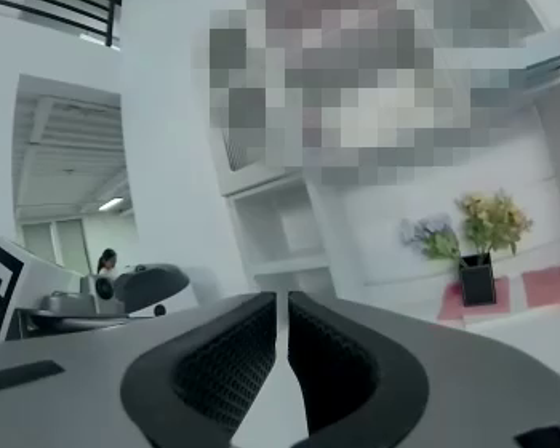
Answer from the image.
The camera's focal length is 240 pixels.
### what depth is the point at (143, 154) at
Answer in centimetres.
~143.3 cm.

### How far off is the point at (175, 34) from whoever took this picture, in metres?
~1.119 m.

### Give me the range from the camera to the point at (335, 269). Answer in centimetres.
~63.9 cm.

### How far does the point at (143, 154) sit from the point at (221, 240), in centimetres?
~86.0 cm.

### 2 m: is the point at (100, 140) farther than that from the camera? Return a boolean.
True

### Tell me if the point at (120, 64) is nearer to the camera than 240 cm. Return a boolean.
True

